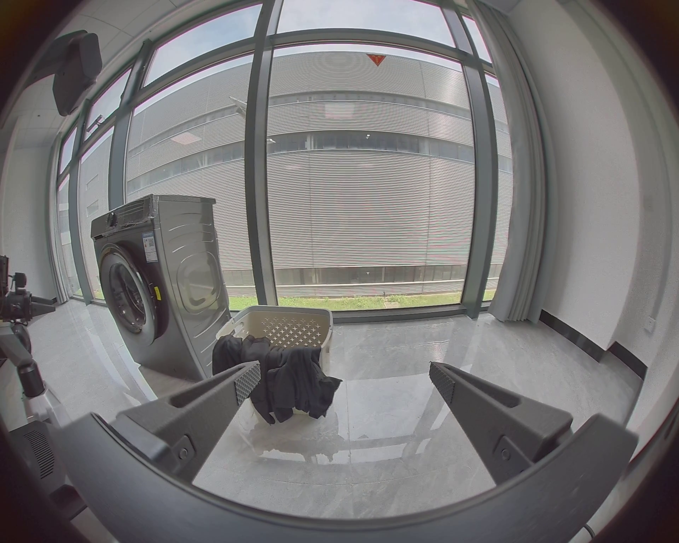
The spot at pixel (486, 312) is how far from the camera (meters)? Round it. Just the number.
1.23
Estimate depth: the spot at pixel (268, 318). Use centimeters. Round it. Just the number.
74
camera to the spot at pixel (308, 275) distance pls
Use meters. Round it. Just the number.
1.21
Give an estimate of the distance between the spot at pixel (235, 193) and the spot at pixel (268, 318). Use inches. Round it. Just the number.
33
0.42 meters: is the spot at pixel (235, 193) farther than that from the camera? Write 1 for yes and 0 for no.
1
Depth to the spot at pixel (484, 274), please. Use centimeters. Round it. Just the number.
107
